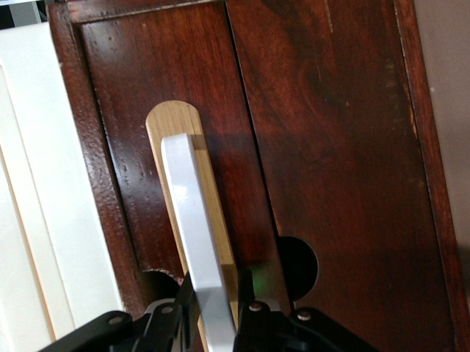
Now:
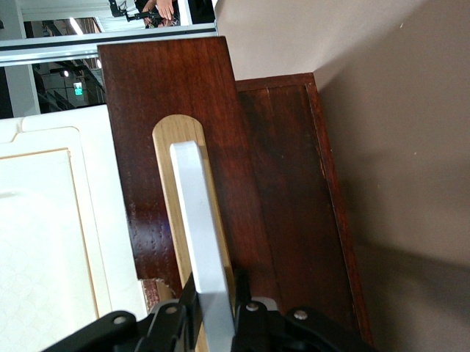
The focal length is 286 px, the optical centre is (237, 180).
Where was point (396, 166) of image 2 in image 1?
out of view
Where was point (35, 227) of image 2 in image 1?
out of view
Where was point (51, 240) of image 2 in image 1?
out of view
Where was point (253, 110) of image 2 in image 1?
[298, 23]
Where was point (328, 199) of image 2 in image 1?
[421, 173]
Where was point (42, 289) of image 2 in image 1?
out of view
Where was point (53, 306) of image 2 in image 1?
out of view
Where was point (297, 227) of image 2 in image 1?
[370, 220]
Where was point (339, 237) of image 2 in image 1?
[436, 234]
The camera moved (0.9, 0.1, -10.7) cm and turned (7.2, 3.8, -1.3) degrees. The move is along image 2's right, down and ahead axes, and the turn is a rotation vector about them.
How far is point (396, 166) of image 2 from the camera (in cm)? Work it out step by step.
Same point in image 1: out of view, so can't triangulate
Estimated depth ≈ 20.2 cm
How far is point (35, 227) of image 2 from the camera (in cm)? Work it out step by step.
Same point in image 1: out of view, so can't triangulate
Estimated depth ≈ 24.7 cm
